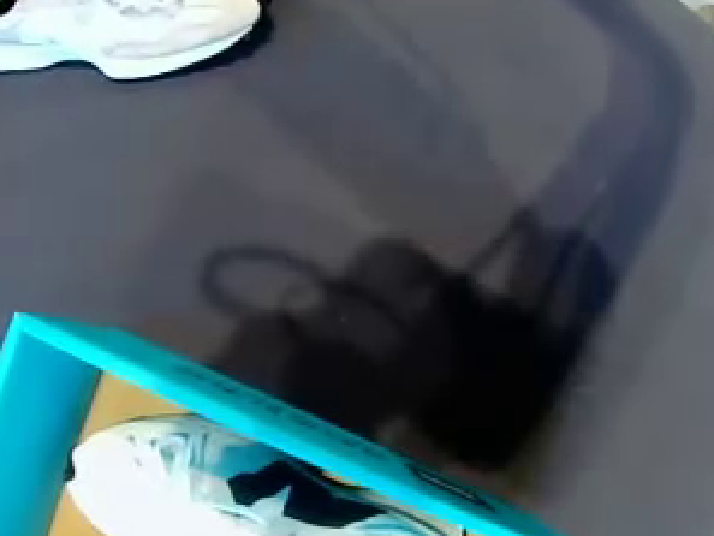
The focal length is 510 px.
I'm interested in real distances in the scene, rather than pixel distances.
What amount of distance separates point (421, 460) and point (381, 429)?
0.131ft

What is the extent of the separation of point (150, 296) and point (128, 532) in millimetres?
177

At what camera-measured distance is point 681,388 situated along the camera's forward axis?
1.293 ft

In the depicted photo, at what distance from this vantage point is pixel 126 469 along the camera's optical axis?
0.27m

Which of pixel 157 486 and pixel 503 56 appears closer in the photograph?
pixel 157 486

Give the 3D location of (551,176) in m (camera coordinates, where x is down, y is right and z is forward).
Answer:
(-0.086, 0.168, 0.418)

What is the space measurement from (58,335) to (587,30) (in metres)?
0.55

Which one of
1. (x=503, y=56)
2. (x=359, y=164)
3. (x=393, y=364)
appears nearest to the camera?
(x=393, y=364)

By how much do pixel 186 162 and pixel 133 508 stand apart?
0.27 metres

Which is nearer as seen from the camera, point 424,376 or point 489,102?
point 424,376

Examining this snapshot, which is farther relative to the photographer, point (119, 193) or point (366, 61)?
point (366, 61)

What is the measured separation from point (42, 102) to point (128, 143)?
0.11 meters

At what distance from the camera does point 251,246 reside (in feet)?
1.25

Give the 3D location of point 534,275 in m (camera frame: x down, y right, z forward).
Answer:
(0.000, 0.144, 0.397)

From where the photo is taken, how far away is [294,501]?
27.2 cm

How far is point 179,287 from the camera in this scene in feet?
1.21

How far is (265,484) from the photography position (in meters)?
0.28

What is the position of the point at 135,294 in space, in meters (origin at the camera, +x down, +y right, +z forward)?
(0.015, -0.168, 0.364)

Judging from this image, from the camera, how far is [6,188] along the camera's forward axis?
1.227 ft

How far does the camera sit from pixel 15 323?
217mm

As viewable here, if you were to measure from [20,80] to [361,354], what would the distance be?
41.7 cm

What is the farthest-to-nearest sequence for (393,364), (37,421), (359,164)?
(359,164) > (393,364) > (37,421)

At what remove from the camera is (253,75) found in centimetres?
41.1
